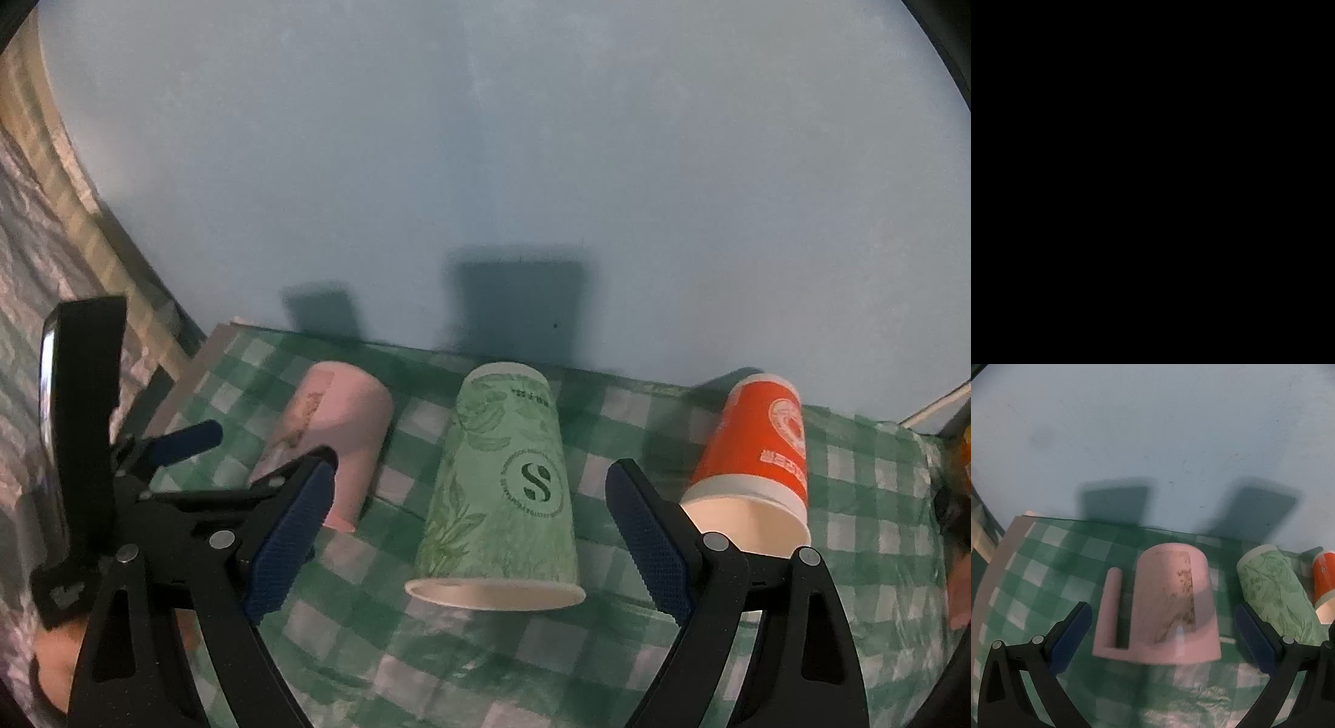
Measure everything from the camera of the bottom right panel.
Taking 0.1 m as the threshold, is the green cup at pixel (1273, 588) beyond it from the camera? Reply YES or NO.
YES.
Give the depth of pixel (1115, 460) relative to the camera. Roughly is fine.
0.16 m.
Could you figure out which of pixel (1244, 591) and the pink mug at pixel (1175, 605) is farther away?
Pixel (1244, 591).
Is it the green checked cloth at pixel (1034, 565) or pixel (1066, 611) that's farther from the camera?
The green checked cloth at pixel (1034, 565).
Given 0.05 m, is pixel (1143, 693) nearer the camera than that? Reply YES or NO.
NO.
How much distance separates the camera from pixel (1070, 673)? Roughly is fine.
0.12 m.
